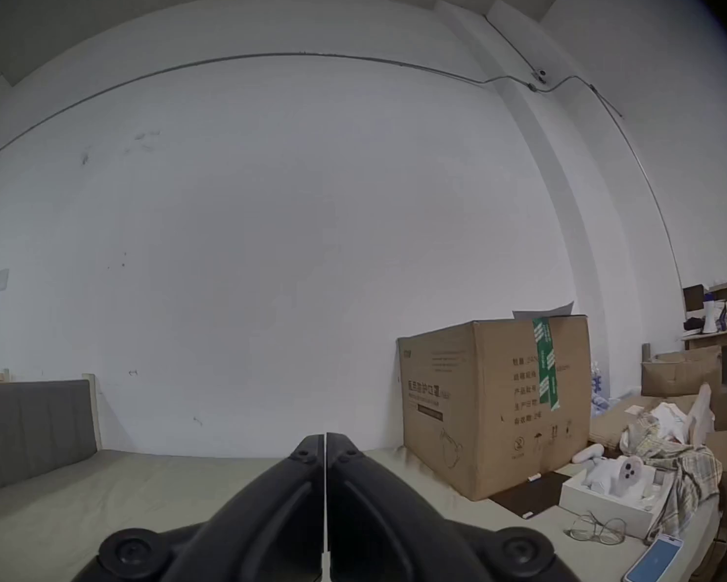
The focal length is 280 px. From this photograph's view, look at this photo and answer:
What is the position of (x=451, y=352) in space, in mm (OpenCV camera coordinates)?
(270, 180, 811)

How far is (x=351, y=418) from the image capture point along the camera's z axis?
114.2 cm

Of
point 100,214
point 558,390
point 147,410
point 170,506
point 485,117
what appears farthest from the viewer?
point 485,117

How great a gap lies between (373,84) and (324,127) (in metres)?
0.670

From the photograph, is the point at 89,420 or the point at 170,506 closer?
the point at 170,506

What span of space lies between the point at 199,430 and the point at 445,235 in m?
1.576

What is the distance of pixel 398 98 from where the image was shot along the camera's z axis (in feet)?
5.737

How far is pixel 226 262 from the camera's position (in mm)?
1181

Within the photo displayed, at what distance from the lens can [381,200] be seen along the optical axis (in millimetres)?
1454

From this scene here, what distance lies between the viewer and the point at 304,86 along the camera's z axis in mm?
1593

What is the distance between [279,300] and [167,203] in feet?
2.731

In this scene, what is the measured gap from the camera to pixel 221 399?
40.40 inches

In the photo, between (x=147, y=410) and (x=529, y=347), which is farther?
(x=147, y=410)

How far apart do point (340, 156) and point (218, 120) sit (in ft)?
2.656

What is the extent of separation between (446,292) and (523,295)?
574 millimetres

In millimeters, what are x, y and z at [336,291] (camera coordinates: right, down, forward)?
(-123, 1, 1270)

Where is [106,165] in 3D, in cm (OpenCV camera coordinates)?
(-156.8, -87.8, 113.2)

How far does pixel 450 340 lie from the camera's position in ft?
2.664

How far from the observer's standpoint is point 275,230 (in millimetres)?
1275

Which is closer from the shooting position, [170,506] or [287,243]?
[170,506]

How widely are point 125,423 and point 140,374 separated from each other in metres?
0.273

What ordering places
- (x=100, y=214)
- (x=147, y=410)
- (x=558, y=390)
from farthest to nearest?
(x=100, y=214)
(x=147, y=410)
(x=558, y=390)

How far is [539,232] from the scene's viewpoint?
1.740 m
